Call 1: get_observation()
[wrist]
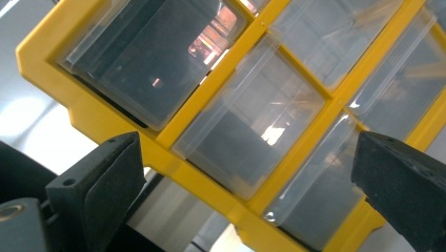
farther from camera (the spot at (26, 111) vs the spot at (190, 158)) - The spot at (26, 111)
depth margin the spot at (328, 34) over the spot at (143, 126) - 3.1 cm
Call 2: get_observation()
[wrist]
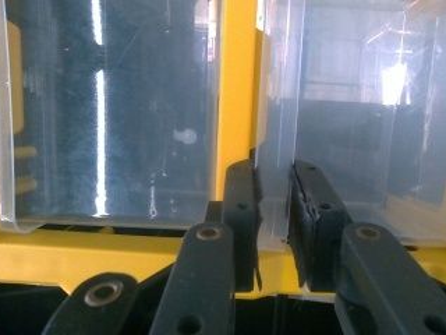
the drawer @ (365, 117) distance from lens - 9.5 cm
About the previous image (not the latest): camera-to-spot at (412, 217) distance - 6.8 cm
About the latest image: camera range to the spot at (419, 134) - 9.3 cm
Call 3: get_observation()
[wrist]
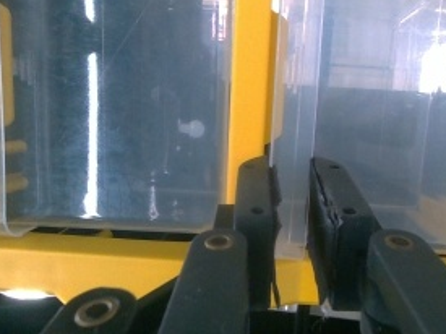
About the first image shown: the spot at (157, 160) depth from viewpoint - 16.1 cm
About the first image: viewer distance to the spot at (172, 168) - 16.5 cm
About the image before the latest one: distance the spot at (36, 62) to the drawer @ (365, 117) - 10.8 cm
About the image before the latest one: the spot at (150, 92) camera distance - 10.0 cm
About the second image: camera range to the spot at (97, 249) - 9.6 cm
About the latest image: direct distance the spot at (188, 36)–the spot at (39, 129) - 5.1 cm
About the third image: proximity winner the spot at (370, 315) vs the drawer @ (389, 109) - The spot at (370, 315)
